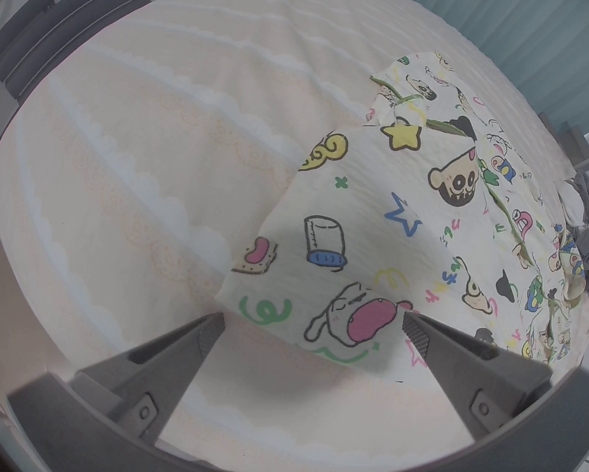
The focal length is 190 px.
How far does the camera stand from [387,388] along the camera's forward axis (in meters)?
0.09

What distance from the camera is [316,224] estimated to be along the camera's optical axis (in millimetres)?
98

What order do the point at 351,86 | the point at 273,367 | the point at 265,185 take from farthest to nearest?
the point at 351,86, the point at 265,185, the point at 273,367

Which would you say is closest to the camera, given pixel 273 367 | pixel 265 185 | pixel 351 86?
pixel 273 367

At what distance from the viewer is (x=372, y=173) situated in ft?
0.32

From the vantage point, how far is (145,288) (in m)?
0.09

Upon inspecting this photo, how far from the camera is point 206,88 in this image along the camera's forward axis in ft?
0.38

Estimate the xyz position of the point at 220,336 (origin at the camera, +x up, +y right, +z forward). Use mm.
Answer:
(-50, -37, 87)

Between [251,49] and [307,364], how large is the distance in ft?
0.82

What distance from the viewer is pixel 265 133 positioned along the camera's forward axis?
0.11 m

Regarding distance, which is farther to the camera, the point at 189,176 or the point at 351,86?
the point at 351,86

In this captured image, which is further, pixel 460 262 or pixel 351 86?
pixel 351 86

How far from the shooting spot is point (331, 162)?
10.2 centimetres

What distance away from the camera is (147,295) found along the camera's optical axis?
8.6 centimetres

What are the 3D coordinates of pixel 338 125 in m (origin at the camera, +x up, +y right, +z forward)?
(0.081, 0.031, 0.123)

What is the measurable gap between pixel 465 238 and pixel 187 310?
0.19m

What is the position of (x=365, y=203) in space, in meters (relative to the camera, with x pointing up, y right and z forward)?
(0.018, 0.039, 0.099)

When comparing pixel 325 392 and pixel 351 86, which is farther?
pixel 351 86

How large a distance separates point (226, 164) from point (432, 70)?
1.082 ft

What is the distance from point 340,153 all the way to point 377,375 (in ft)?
0.42

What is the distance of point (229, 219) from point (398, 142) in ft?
0.33

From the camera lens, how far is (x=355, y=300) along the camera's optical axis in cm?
9.2

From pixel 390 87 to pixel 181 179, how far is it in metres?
0.20
